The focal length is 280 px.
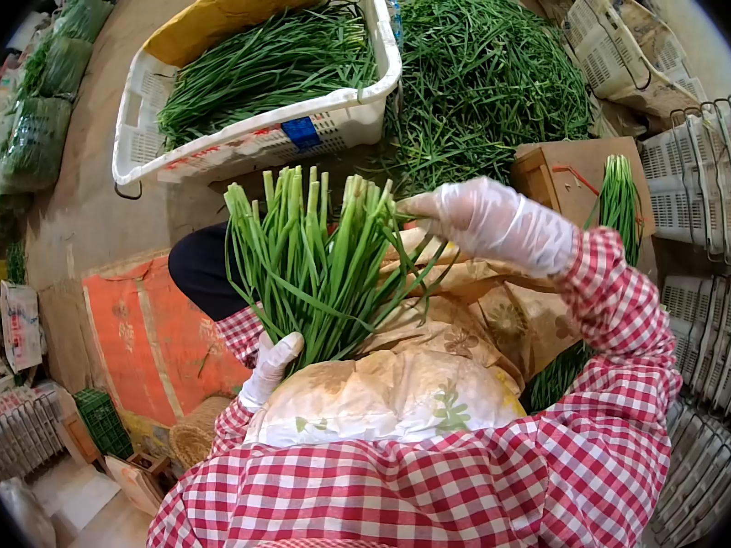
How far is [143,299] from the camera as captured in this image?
85.2 centimetres

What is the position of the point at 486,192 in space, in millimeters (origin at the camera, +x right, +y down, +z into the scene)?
(95, -65, 200)

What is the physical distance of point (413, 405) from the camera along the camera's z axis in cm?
20.2

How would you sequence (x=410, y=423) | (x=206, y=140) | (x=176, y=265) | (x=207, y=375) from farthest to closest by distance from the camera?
(x=207, y=375) > (x=206, y=140) > (x=176, y=265) > (x=410, y=423)

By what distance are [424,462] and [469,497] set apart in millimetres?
38

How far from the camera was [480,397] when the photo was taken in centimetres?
22.1

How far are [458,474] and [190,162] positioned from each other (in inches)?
27.41

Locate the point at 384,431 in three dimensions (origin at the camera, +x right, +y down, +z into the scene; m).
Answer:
(0.014, 0.114, 0.181)

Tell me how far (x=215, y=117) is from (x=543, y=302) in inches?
31.44

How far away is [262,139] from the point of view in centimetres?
51.1

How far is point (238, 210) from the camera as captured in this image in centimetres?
25.4

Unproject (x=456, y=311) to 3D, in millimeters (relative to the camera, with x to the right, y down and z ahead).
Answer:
(130, 54, 385)

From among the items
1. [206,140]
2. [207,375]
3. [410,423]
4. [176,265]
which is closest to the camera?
[410,423]

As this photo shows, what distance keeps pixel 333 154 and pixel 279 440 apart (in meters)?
0.722

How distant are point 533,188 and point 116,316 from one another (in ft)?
5.212

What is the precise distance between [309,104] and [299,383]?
402mm

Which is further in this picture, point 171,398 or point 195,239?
point 171,398

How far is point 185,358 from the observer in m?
0.857

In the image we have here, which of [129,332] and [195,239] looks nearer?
[195,239]

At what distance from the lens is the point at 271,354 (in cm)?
28.2

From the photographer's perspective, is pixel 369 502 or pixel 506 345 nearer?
pixel 369 502

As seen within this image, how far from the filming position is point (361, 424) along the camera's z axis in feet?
0.617

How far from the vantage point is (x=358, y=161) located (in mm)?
737
